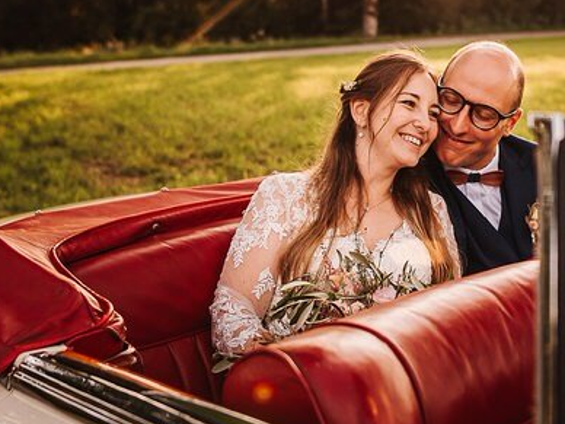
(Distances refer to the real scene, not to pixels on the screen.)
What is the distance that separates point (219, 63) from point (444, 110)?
14907 millimetres

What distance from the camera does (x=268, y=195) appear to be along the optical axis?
8.26ft

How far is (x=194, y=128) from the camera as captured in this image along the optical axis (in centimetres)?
1059

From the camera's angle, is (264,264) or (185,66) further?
(185,66)

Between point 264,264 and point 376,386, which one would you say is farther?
point 264,264

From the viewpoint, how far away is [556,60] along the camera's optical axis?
12.7m

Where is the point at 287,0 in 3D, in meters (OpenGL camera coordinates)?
(0.18, 7.08, -29.93)

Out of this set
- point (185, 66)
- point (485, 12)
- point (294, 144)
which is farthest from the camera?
point (485, 12)

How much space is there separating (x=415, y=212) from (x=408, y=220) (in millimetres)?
38

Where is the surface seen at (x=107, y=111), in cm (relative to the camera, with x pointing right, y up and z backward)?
(-226, 133, -1206)

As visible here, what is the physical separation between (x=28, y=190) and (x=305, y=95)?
5071mm

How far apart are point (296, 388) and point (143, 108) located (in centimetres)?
1097

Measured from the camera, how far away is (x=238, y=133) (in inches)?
400

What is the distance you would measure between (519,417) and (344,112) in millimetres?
1223

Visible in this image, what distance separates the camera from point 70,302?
76.9 inches

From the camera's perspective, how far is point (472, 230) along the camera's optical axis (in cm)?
268

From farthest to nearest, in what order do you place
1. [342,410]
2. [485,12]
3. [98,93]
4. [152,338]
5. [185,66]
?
[485,12] > [185,66] > [98,93] > [152,338] > [342,410]

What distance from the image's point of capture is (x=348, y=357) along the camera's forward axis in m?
1.46

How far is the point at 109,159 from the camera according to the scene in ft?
31.4

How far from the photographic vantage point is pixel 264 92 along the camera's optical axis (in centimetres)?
1302

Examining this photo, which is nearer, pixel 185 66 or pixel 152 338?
pixel 152 338

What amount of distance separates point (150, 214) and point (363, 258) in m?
0.65

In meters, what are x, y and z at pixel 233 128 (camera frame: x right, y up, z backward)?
(-0.54, 0.96, -10.39)
